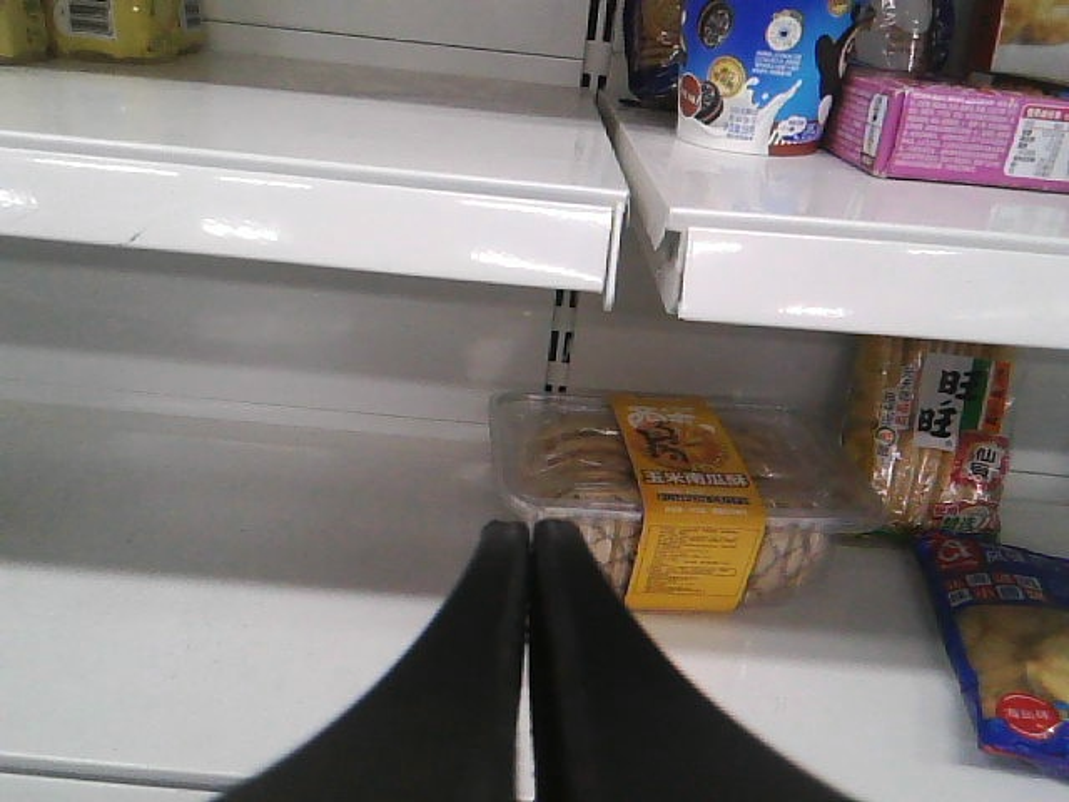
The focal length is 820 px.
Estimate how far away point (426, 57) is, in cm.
58.4
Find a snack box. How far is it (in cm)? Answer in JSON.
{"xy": [896, 126], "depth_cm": 33.0}
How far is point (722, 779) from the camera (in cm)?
6.1
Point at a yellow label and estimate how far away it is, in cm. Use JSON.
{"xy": [704, 508], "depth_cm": 48.4}
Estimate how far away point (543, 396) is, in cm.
61.1
